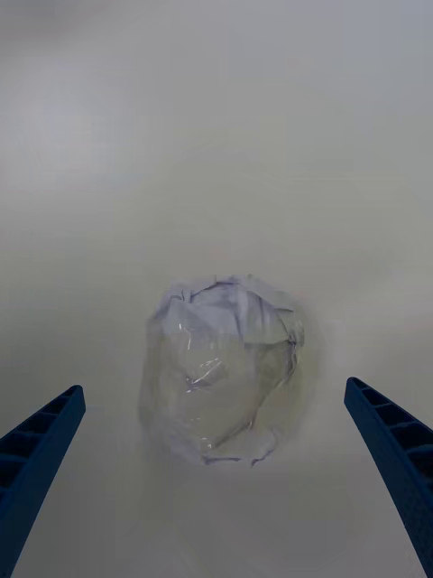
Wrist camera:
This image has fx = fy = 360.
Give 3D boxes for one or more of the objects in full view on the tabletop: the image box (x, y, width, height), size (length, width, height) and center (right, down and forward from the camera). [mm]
- clear plastic bag: [143, 275, 160, 189], [76, 59, 69], [5, 32, 157] mm

